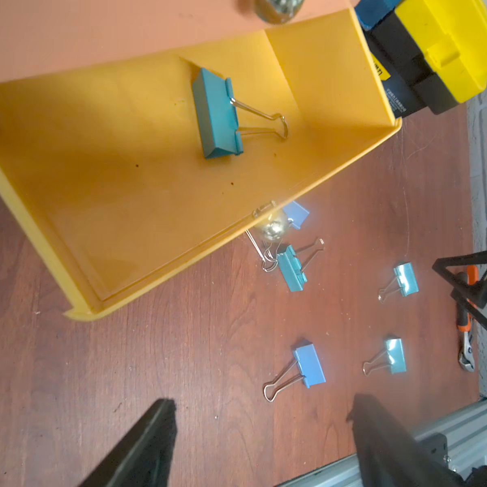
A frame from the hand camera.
**Question:** Is the lone blue clip at pixel (308, 365) on the gripper's right or left side?
Options: right | left
**Answer:** right

**Question:** To get the yellow drawer at pixel (93, 169) straight ahead of the gripper, up or down in its camera view?
Options: down | up
**Answer:** up

**Question:** How far across, left or right, is the yellow drawer at pixel (93, 169) from the jaws?
Options: 10.2 cm left | 10.2 cm right
**Answer:** 10.2 cm left

**Question:** how far till the fingertips are even with the yellow drawer at pixel (93, 169)
Options: 4.9 cm | 2.3 cm | 10.2 cm | 21.2 cm
**Answer:** 10.2 cm

**Question:** How far should the end effector advance along its axis to be level with the lone blue clip at pixel (308, 365)?
Options: 18.2 cm | 38.0 cm
**Answer:** 18.2 cm

